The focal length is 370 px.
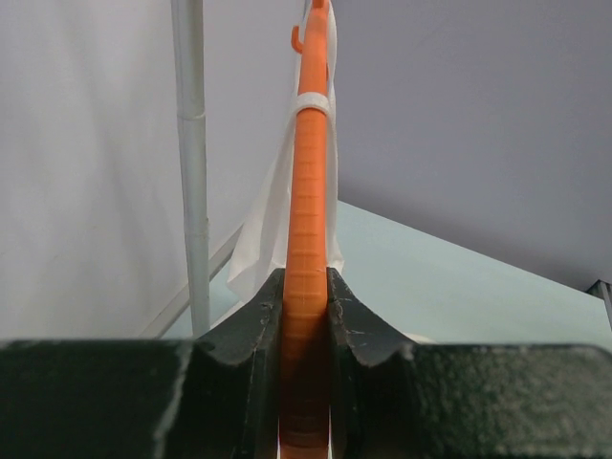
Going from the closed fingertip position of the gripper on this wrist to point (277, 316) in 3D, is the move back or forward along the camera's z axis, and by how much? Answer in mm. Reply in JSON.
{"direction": "back", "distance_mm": 49}

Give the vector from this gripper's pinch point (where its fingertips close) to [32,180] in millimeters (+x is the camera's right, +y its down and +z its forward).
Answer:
(-232, -62, 162)

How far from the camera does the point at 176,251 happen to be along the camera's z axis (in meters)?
0.571

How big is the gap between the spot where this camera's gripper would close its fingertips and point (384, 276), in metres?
0.587

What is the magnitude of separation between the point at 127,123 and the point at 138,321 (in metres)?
0.293

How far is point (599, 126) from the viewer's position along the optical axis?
639mm

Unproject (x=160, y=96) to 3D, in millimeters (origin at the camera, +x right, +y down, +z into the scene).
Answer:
(-168, -153, 418)

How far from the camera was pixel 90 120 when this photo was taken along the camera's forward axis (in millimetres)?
344

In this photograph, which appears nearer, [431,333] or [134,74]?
[134,74]

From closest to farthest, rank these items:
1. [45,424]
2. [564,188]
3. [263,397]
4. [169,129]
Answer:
[45,424]
[263,397]
[169,129]
[564,188]

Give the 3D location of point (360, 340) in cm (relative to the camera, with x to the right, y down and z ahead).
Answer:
(1.1, 2.3, 7.8)

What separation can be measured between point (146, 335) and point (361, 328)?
55.5 cm

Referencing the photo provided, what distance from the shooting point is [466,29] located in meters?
0.633

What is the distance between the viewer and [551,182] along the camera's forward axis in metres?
0.718

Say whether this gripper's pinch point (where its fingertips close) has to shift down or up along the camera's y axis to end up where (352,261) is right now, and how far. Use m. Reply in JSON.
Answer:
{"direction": "down", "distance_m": 0.039}

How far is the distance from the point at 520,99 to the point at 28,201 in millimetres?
738

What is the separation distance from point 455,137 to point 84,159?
2.127 ft

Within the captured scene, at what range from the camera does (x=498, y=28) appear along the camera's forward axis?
61.5 cm

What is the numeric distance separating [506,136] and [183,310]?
66.3 cm

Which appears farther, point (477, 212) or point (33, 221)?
point (477, 212)

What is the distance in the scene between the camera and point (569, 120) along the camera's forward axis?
2.131 feet

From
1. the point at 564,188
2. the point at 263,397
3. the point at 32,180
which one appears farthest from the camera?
the point at 564,188

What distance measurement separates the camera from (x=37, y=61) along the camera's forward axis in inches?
11.14

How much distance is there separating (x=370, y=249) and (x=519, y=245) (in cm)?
34.1

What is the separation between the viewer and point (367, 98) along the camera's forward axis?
0.763 m

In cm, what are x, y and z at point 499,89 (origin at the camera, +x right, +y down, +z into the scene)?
(34.2, -25.6, 66.4)

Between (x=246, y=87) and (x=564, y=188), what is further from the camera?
(x=564, y=188)
